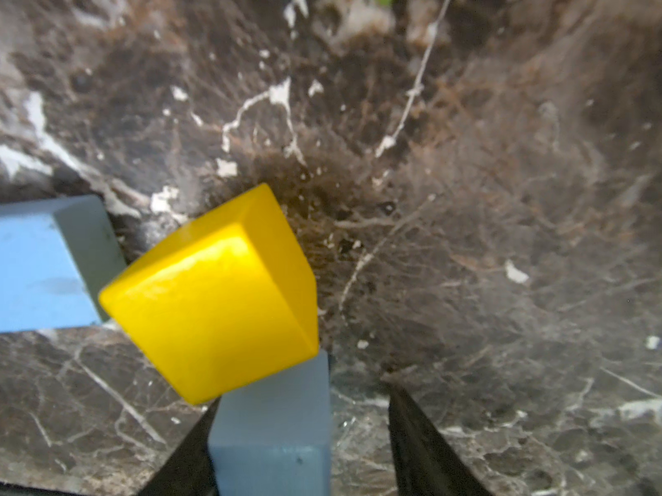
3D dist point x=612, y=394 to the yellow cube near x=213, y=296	0.14 m
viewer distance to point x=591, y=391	0.11 m
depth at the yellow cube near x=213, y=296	0.05 m
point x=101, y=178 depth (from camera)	0.07 m
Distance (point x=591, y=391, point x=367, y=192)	0.11 m
